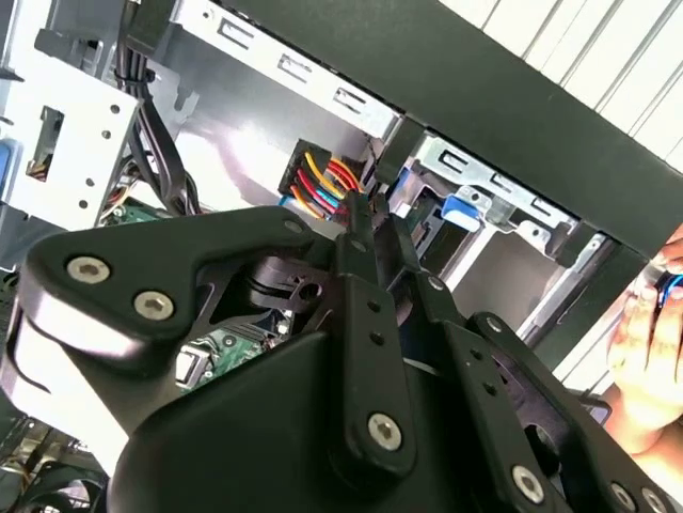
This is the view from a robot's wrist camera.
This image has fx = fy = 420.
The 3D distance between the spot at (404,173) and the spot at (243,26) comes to 112 millimetres.
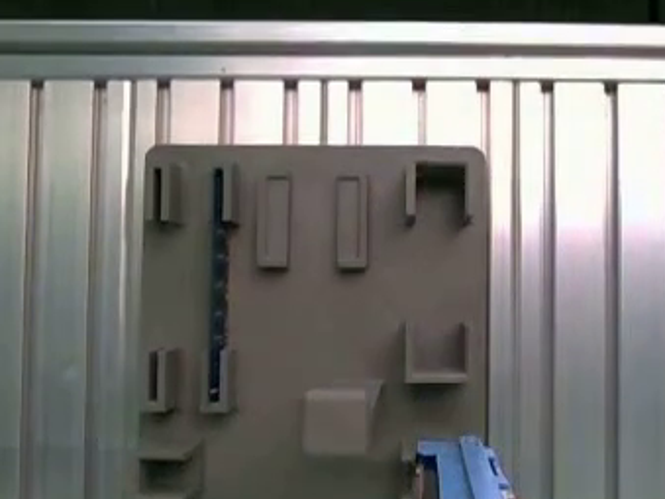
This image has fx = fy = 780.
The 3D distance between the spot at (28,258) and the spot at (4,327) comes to 44 millimetres.
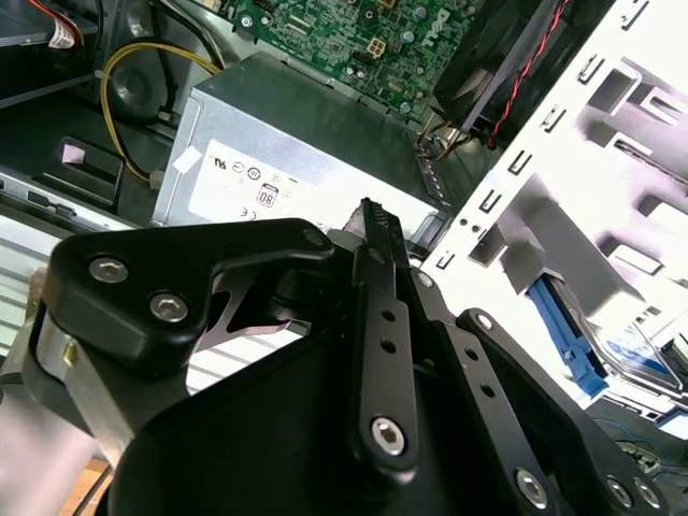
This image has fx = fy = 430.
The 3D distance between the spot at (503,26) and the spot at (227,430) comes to 219 millimetres.
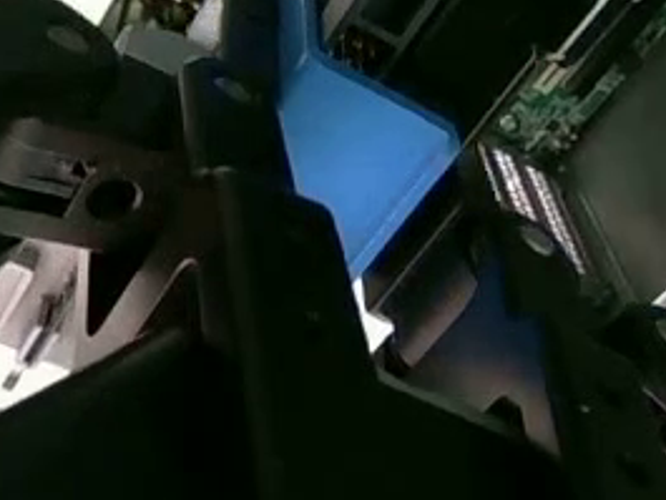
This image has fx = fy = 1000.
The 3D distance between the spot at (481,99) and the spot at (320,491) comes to 75 millimetres.
